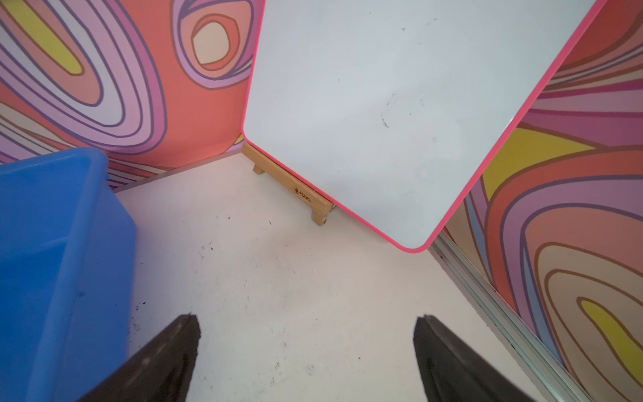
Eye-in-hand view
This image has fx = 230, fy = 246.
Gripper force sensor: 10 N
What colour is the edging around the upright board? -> Bright pink
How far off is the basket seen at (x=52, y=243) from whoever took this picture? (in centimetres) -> approx. 35.1 centimetres
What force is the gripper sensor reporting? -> The gripper force sensor reports 10 N.
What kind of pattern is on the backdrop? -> It has wavy, looping bands and rounded swirls in many colours.
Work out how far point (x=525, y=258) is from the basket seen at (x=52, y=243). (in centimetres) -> approx. 67.6 centimetres
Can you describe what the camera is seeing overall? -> The view looks down at a pale work surface with a white board propped up at the back on a small wooden stand and an open plastic container at the left edge. Swirling, colourful patterns cover the backdrop behind the surface. Two dark gripper fingers show at the bottom of the picture.
